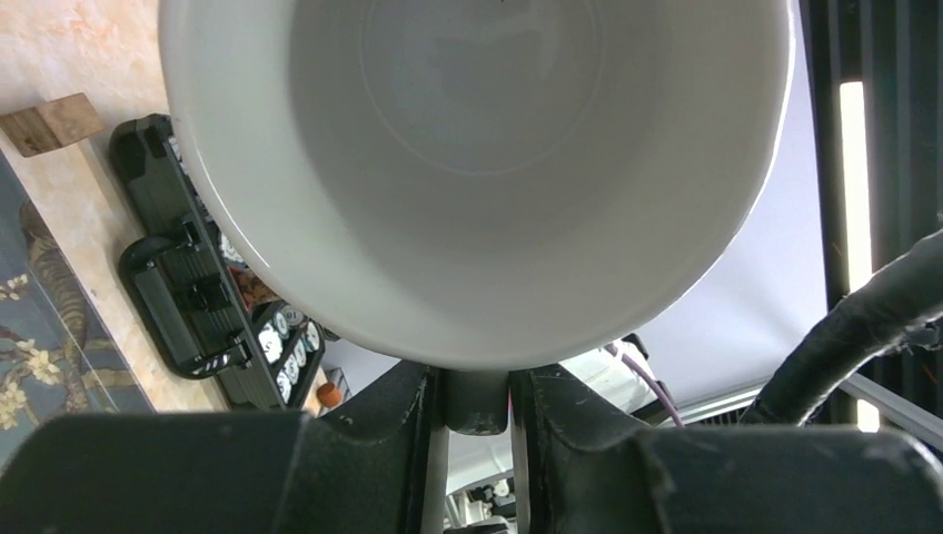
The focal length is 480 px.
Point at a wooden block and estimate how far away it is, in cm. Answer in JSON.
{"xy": [53, 125], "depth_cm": 34.0}
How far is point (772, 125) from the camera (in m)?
0.080
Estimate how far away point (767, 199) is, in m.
0.876
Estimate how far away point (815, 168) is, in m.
0.866
